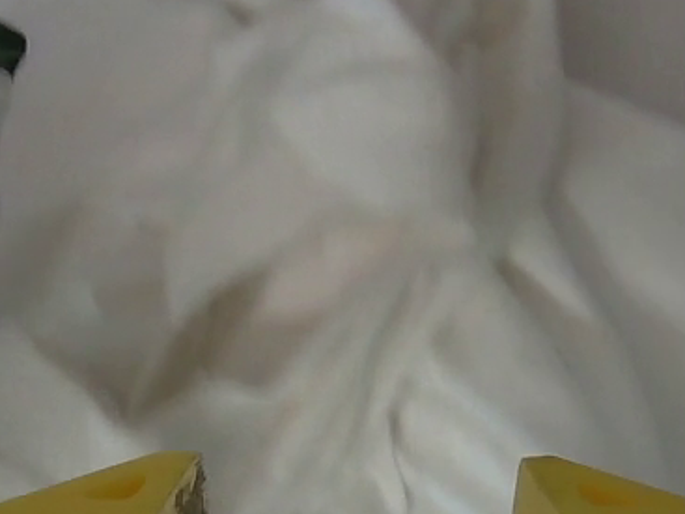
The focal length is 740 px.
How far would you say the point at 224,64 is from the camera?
0.222 meters

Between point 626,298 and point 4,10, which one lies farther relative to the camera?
point 4,10

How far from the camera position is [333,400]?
0.610 ft

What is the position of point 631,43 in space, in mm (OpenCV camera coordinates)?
(71, -52, 176)

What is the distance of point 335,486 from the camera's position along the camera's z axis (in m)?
0.194

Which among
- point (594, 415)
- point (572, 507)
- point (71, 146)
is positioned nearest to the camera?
point (572, 507)

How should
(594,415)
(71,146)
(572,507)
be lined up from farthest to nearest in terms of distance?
(71,146), (594,415), (572,507)

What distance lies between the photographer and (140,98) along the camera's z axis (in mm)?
243

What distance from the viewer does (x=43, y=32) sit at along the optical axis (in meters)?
0.264

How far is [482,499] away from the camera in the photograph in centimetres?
17.9

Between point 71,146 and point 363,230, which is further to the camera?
point 71,146

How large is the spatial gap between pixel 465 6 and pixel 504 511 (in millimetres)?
121

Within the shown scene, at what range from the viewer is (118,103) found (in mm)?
246

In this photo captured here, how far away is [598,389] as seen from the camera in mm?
166

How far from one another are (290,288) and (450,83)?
0.066 metres

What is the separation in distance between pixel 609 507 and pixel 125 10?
0.754 feet

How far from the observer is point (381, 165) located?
158 millimetres

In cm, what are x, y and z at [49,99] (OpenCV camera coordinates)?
(-10.3, -5.5, 25.6)

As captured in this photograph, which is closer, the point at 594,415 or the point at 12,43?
the point at 594,415

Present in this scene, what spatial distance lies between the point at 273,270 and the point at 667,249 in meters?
0.094

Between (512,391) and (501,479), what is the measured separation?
0.021 meters

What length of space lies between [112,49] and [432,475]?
0.175 meters

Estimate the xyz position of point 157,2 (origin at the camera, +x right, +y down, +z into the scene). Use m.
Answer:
(-0.062, -0.086, 0.244)
